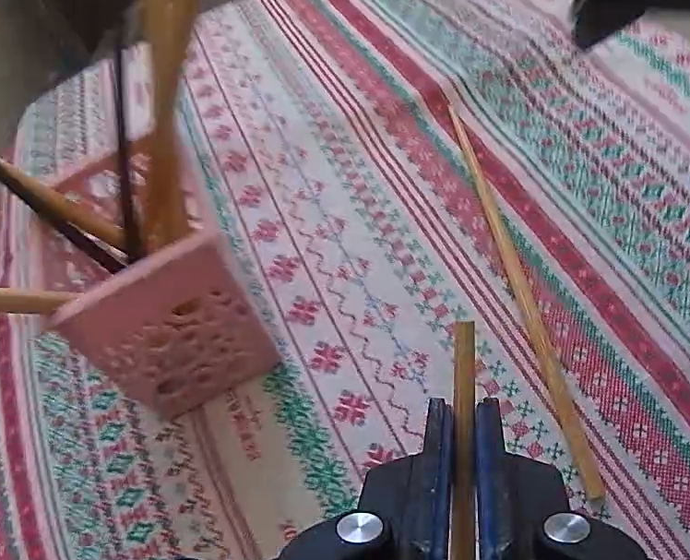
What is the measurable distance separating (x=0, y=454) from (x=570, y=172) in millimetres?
362

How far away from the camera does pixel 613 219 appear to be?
27.0 centimetres

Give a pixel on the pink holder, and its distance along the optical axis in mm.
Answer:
[172,321], 214 mm

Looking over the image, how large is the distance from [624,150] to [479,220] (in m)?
0.102

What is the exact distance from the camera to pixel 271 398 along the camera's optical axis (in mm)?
259

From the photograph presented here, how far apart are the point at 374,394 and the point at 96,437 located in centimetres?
14.7

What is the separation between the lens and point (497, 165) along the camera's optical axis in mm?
305

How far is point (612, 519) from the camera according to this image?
0.635ft

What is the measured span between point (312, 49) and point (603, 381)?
0.304m

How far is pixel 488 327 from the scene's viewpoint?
253 mm

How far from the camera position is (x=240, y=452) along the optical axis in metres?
0.246

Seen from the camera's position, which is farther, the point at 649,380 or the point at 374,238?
the point at 374,238

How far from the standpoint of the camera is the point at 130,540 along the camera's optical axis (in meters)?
0.232

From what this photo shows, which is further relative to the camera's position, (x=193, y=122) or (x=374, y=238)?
(x=193, y=122)

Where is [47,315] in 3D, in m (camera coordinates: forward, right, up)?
(0.179, -0.105, -0.012)

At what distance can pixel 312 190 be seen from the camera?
321 millimetres

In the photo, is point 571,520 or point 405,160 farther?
point 405,160

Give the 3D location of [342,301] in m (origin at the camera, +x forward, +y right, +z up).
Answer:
(0.279, -0.001, -0.010)
